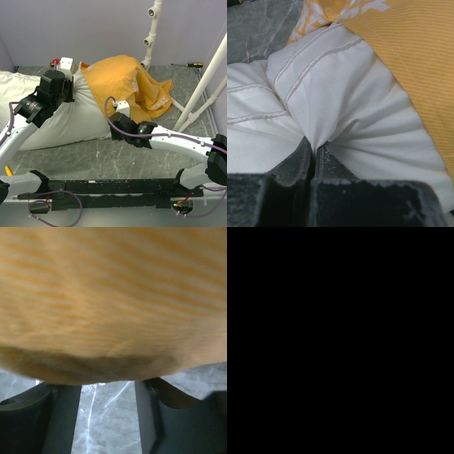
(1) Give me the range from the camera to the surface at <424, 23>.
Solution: About 15.2 centimeters.
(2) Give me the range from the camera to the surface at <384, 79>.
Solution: About 14.2 centimeters.
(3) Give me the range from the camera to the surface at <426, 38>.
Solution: About 14.8 centimeters.
